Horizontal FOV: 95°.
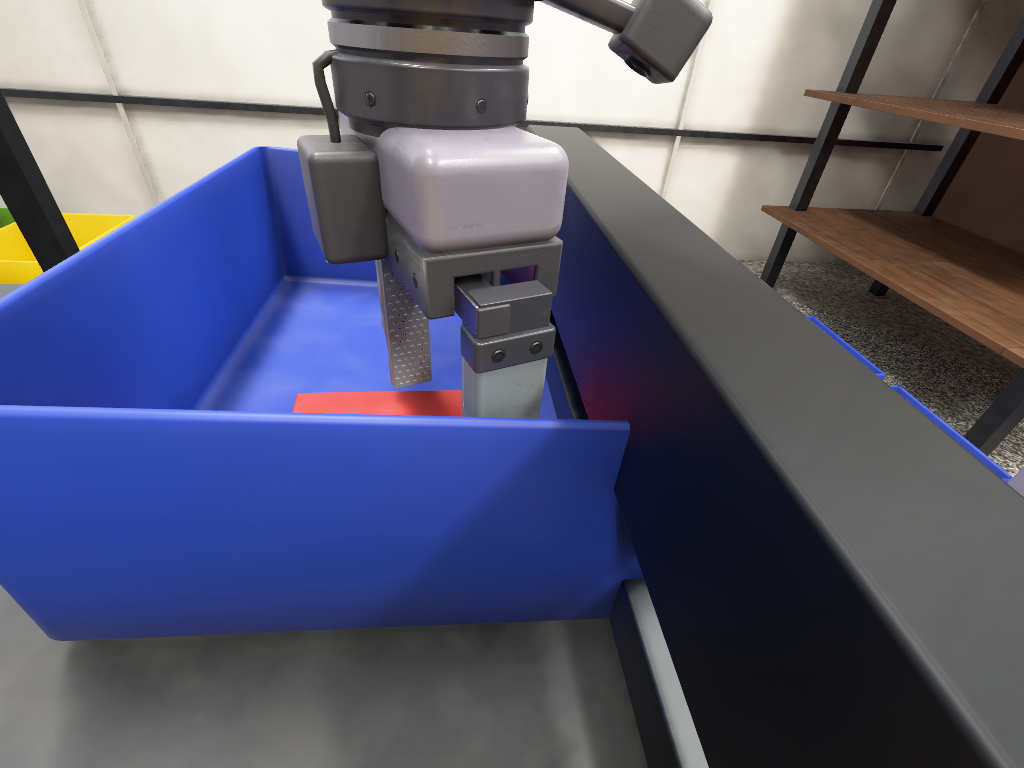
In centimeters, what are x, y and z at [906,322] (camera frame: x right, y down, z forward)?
(203.8, -31.8, 245.1)

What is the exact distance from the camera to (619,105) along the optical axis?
2419 mm

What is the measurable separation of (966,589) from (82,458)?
0.629 feet

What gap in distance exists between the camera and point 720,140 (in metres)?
2.568

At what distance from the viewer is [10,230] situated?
203.8cm

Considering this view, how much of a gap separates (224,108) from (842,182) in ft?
10.912

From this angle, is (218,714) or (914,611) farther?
(218,714)

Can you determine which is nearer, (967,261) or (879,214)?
(967,261)

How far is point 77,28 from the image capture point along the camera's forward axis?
203.9 cm

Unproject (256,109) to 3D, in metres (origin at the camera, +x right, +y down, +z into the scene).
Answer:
(-1.204, -1.293, 2.236)

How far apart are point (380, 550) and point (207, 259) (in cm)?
23.4

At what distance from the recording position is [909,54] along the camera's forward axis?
2.409 meters

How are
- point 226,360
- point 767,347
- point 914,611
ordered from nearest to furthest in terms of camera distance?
point 914,611 → point 767,347 → point 226,360

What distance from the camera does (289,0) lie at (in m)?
2.052

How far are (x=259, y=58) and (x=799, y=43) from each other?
2.577 metres

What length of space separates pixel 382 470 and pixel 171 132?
9.725 ft

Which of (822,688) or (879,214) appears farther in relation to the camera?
(879,214)

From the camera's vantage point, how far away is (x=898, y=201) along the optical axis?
2.878 meters

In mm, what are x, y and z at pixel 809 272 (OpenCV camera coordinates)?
(1831, -686, 2921)

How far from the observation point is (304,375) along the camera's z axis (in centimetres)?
32.7

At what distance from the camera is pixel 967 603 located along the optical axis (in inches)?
2.42

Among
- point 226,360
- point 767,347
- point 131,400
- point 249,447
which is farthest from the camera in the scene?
point 226,360

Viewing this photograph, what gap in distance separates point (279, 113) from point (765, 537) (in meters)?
2.838
